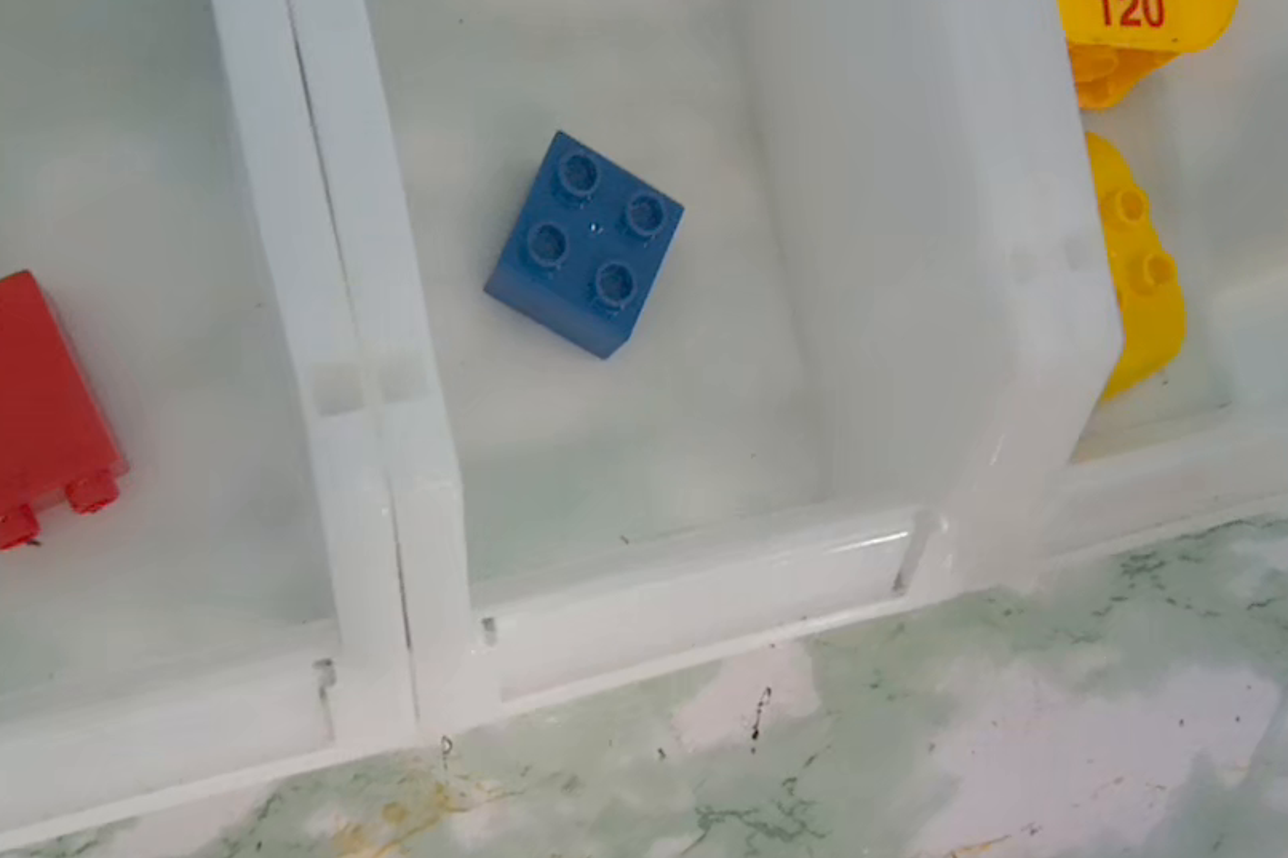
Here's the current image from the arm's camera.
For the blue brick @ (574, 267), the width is 3.2 centimetres.
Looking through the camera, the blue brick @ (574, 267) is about 22.9 centimetres away.
